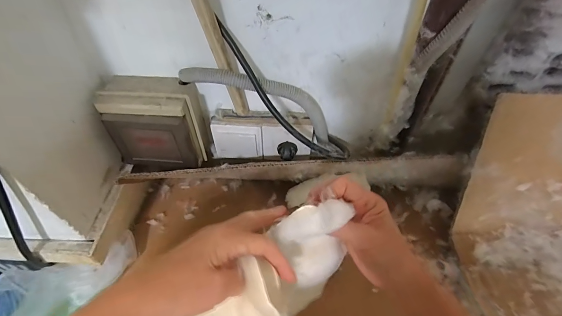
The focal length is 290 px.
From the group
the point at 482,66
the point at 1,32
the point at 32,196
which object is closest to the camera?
the point at 1,32

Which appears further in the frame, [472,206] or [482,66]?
[472,206]

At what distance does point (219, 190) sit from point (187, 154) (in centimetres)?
16.0

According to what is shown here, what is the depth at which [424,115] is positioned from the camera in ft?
1.47

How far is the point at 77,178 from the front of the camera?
0.42 meters

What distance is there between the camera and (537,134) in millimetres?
411

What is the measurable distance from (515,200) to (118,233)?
0.65 metres

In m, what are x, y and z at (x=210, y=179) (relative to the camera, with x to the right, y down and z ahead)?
(-0.155, 0.048, 0.639)

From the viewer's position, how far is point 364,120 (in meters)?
0.54

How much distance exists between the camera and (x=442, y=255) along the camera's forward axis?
1.617ft

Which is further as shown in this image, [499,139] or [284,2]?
[499,139]

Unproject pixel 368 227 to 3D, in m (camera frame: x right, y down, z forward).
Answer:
(0.084, 0.066, 0.277)

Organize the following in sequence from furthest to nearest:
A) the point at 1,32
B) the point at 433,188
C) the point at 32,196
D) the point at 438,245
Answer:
the point at 433,188 → the point at 438,245 → the point at 32,196 → the point at 1,32

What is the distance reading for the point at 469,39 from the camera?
1.168 ft

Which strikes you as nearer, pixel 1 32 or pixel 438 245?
pixel 1 32

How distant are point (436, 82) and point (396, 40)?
0.08 m

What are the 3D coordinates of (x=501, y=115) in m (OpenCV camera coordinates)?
(0.301, -0.059, 0.399)

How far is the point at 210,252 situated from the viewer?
21.9cm

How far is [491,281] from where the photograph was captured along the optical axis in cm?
43.5

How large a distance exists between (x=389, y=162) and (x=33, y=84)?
0.48 meters

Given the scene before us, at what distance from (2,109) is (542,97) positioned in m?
0.64

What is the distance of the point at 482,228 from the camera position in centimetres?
47.5

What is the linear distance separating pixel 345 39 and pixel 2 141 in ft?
1.38
